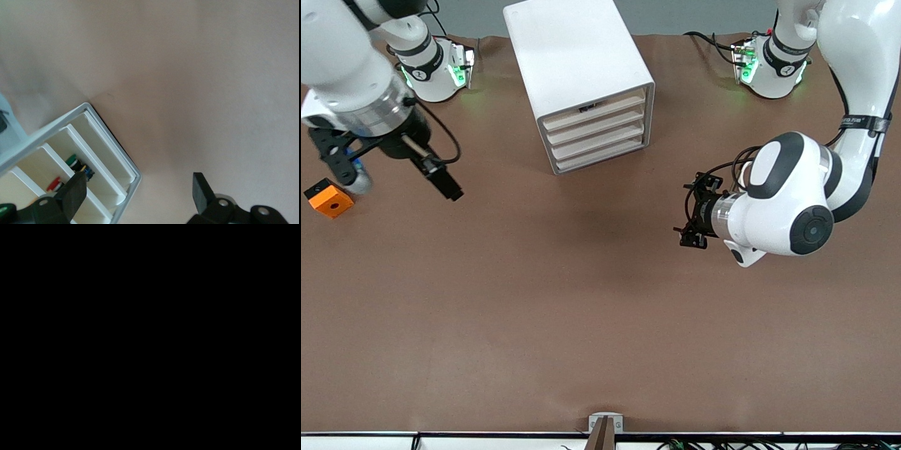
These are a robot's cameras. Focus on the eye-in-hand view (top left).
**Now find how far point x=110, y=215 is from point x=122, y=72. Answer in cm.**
34.9 cm

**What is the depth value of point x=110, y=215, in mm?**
449 mm

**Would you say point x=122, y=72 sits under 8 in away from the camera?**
no

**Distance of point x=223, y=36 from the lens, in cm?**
28.1 cm

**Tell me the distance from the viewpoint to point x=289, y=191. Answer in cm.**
37.8 cm

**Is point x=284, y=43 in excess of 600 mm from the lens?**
no

